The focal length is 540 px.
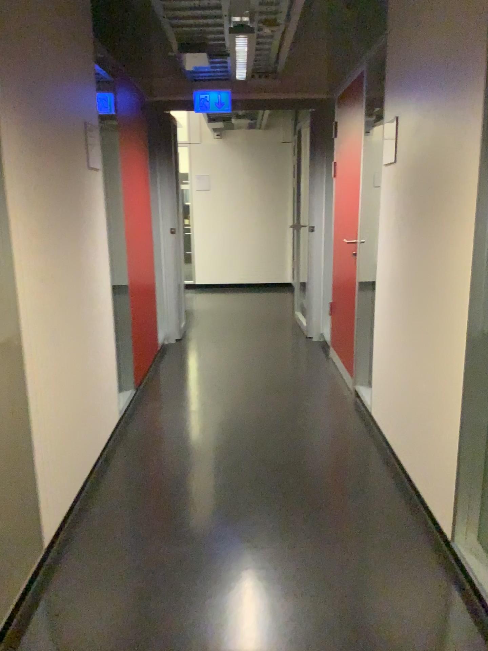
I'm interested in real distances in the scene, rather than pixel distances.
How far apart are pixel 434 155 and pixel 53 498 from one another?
1971 millimetres

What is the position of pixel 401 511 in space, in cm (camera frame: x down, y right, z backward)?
(84, 69, -236)

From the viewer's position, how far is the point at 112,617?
69.6 inches

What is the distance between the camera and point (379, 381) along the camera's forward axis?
284 cm

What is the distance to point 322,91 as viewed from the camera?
4.67 meters

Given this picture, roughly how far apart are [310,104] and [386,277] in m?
2.67

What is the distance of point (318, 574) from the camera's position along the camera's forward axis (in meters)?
1.95

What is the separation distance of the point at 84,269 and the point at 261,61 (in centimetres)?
226

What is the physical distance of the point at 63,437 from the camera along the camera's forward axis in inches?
87.5

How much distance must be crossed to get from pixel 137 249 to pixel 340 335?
61.9 inches

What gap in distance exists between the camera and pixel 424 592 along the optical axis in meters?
1.86

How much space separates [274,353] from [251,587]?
9.91ft

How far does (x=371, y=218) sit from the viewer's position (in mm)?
3373

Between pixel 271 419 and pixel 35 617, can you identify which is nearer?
pixel 35 617

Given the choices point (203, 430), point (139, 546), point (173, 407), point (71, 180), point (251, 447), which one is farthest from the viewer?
point (173, 407)

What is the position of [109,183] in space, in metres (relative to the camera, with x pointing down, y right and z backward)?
(-0.80, -0.79, -3.20)

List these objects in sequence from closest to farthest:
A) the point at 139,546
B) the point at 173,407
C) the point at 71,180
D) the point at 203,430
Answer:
the point at 139,546
the point at 71,180
the point at 203,430
the point at 173,407

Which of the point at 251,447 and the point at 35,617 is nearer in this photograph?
the point at 35,617

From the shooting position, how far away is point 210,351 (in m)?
4.88

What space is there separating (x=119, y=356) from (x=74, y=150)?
4.56 feet

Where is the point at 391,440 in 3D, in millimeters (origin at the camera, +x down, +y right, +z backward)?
(614, 750, -2727)

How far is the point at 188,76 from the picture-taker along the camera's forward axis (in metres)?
4.27

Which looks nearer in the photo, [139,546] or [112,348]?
[139,546]
